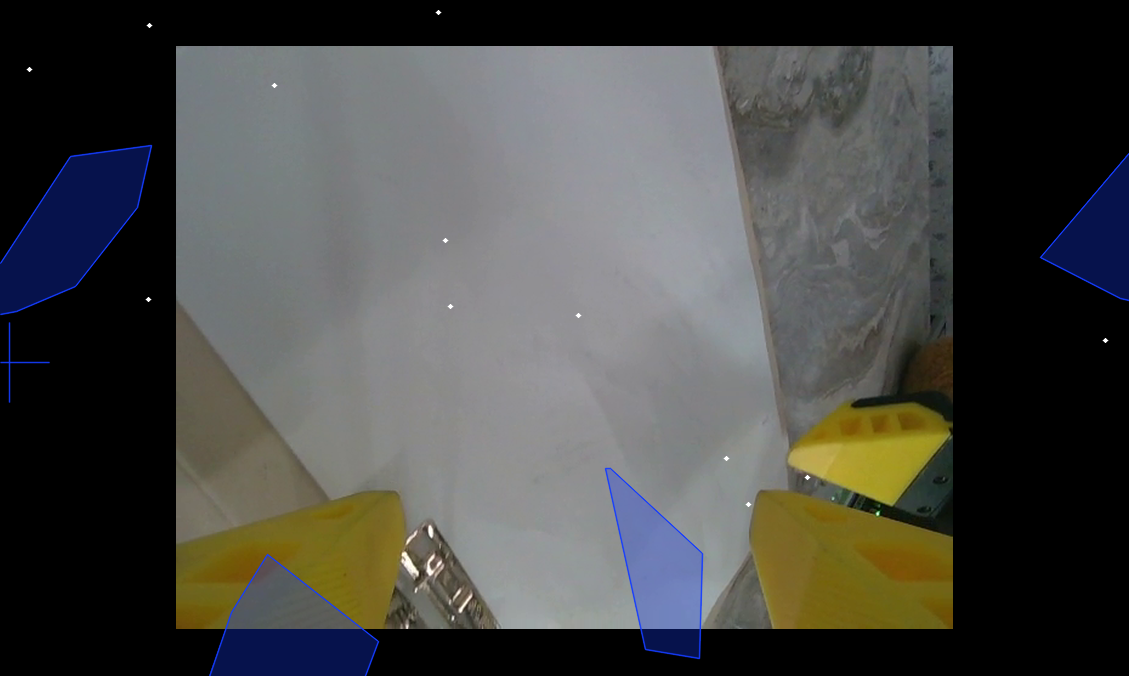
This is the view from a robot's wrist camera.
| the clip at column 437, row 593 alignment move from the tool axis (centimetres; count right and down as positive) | (-4.2, +6.1) |
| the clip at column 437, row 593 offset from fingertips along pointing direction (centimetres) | 2.7 |
